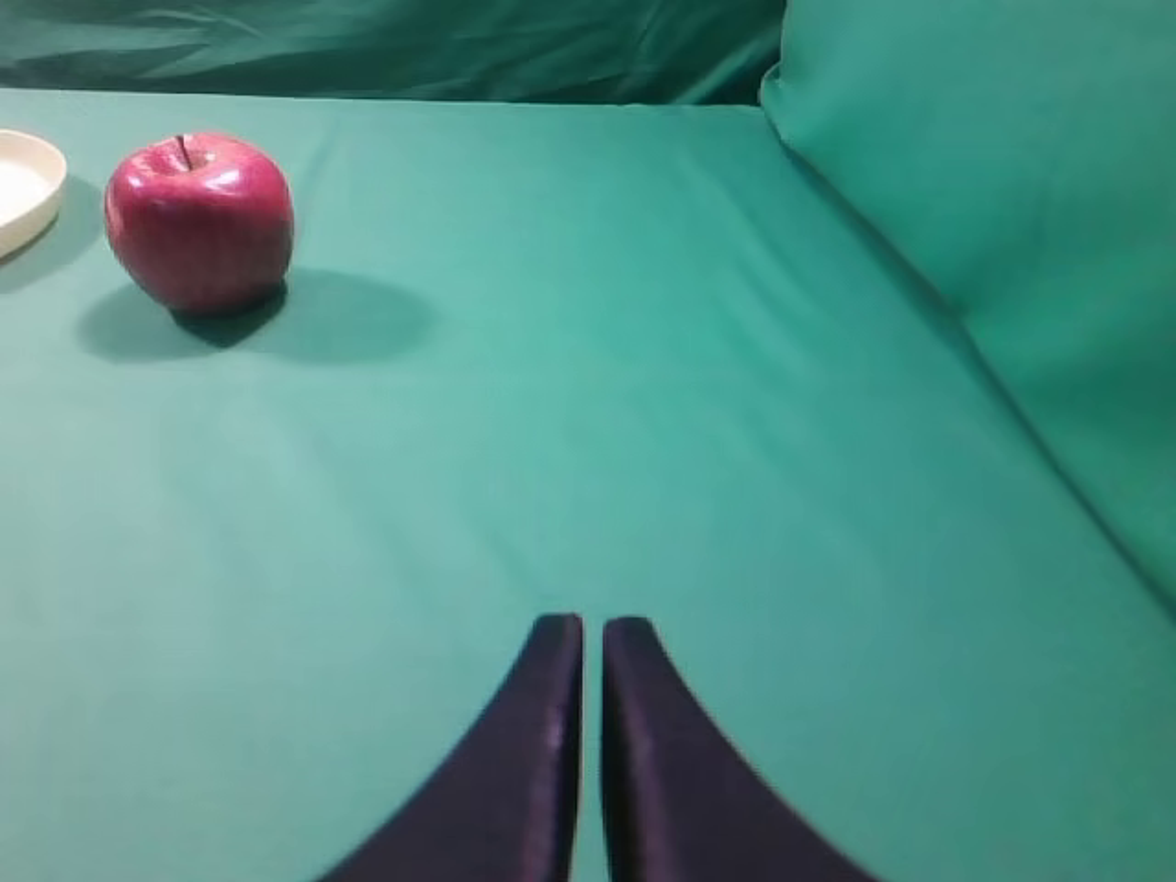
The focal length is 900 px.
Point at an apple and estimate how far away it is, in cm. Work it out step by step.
Position in the image: (197, 203)
Edges: (199, 133), (199, 315)
Apparent size = 315 - 133 = 182 px
Physical size ≈ 8.2 cm
Distance from the camera = focal length × physical size / apparent size = 900 × 8.2 / 182 = 40.5 cm
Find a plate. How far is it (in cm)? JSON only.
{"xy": [30, 160], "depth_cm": 53.2}
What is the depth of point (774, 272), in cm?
48.4
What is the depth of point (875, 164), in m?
0.499
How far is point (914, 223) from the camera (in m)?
0.464
